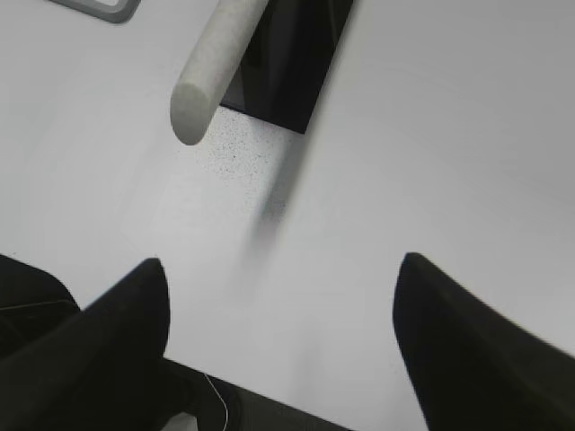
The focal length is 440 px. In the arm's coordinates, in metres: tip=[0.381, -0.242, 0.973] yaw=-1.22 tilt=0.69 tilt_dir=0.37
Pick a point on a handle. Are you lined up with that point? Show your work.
Handle: at (216, 56)
Going straight down, the gripper lands at: (285, 307)
Error right in the picture ≈ -0.028 m
Error up in the picture ≈ 0.102 m
Picture right, in the arm's axes = (cos(yaw), sin(yaw)) = (cos(-1.22), sin(-1.22)) = (0.344, -0.939)
Picture up, in the arm's axes = (-sin(yaw), cos(yaw)) = (0.939, 0.344)
Move = error right * picture right + error up * picture up = -0.028 * (0.344, -0.939) + 0.102 * (0.939, 0.344) = (0.086, 0.061) m
Target = tip + move = (0.381, -0.242) + (0.086, 0.061) = (0.467, -0.181) m
Distance to move = sqrt(0.086^2 + 0.061^2) = 0.105 m
Lined up (within 0.02 m)? 0.105 >= 0.02, so no
